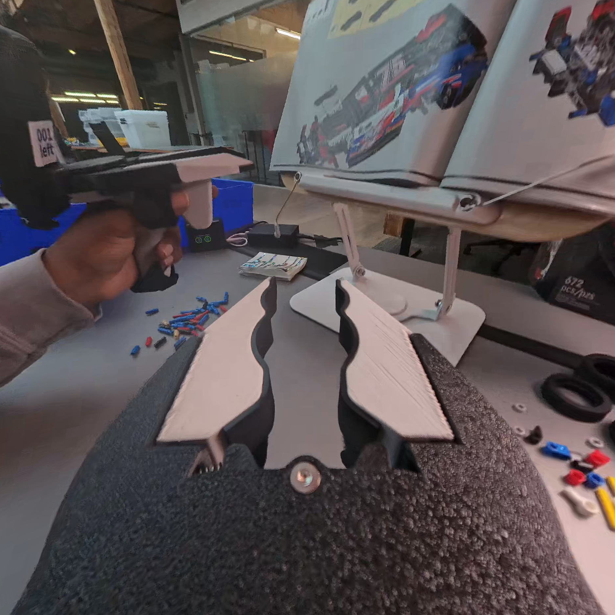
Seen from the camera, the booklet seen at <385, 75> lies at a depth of two hundred thirty-two millimetres.
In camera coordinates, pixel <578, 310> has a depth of three hundred forty-three millimetres.
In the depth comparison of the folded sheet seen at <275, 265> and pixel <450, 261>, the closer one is pixel <450, 261>.
